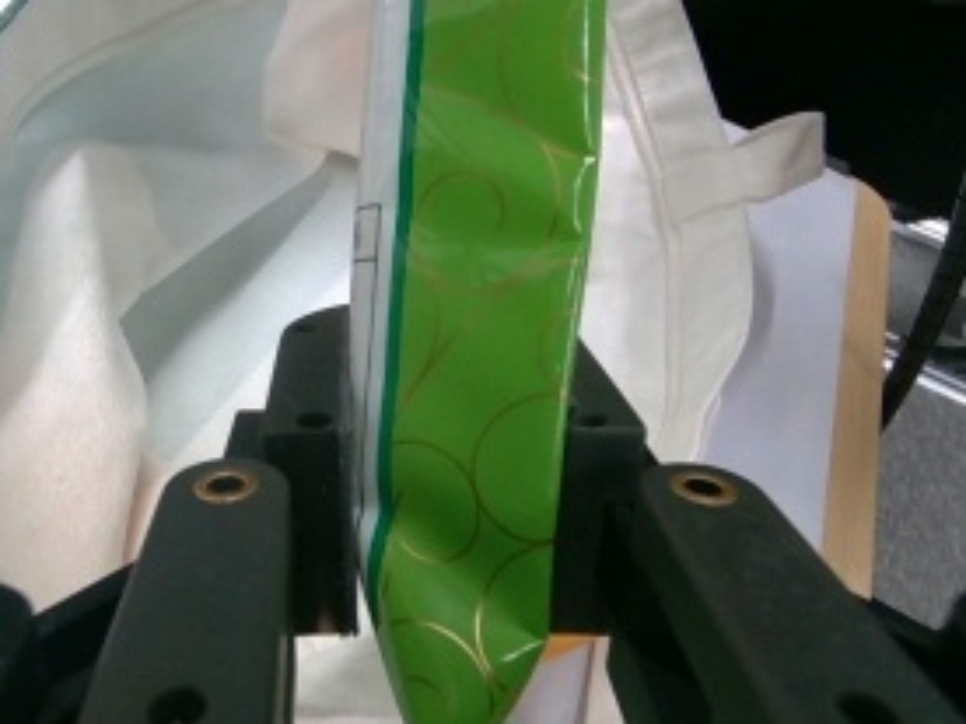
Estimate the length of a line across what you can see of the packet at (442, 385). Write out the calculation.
Real span ≈ 2.3 cm
Opposite edges: (355, 380), (565, 393)
Apparent span = sqrt((565 - 355)^2 + (393 - 380)^2) = 210 px
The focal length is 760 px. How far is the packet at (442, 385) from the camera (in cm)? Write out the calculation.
Depth = focal length * real span / apparent span = 760 * 2.3 / 210 = 8.3 cm
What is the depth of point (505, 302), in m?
0.080
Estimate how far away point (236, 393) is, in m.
0.268
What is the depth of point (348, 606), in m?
0.090
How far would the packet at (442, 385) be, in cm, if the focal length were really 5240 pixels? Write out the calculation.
Depth = focal length * real span / apparent span = 5240 * 2.3 / 210 = 57.4 cm
